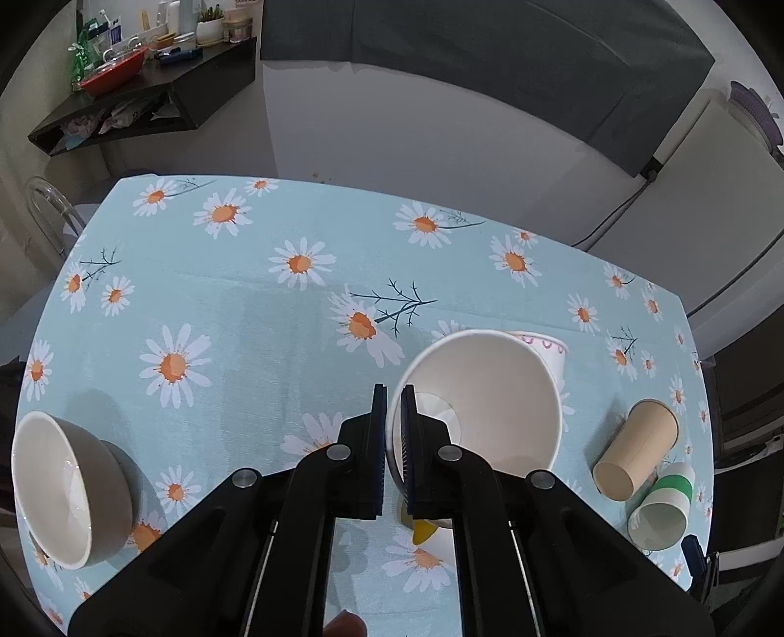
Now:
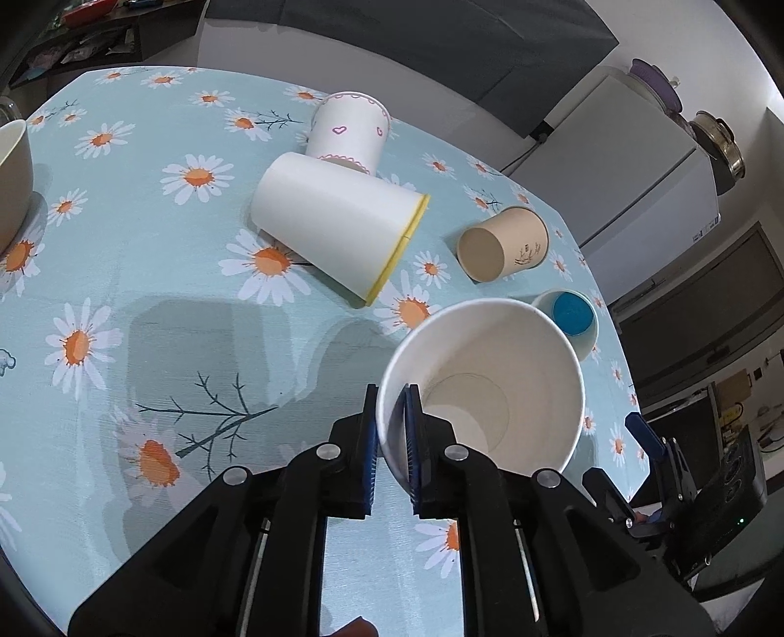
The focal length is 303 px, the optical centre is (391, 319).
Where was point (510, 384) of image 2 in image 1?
out of view
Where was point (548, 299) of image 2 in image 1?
[657, 495]
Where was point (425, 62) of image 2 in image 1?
[528, 99]
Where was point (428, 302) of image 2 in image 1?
hidden
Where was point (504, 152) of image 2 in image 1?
[615, 193]
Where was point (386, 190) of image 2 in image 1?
hidden
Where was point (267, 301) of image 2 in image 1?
[427, 589]
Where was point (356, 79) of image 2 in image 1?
[454, 121]
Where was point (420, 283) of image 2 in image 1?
hidden
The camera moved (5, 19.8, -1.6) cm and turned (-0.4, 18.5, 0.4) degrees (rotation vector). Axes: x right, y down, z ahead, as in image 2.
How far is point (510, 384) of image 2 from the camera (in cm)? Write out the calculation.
Match in image 1: out of view, so can't triangulate
Estimated depth ≈ 12.9 cm
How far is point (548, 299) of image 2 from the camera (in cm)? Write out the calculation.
Match in image 1: (657, 495)
Lens distortion: too large to triangulate
Estimated depth ≈ 26.9 cm
